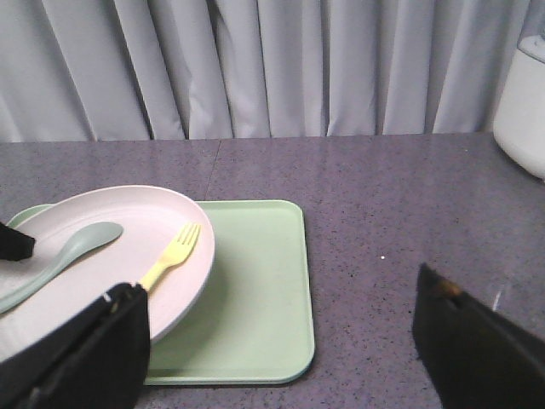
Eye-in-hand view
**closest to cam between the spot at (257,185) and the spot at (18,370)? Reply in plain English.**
The spot at (18,370) sits closer.

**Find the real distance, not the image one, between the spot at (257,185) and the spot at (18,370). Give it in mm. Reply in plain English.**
Close to 556 millimetres.

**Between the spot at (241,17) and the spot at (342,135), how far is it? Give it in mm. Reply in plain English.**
approx 266 millimetres

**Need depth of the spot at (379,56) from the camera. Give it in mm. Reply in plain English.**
Roughly 694 millimetres.

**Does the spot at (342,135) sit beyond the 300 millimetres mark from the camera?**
Yes.

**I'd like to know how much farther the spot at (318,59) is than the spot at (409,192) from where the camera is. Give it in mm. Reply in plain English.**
Depth difference is 102 millimetres.

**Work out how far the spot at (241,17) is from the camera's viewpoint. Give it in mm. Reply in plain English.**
Close to 658 millimetres.

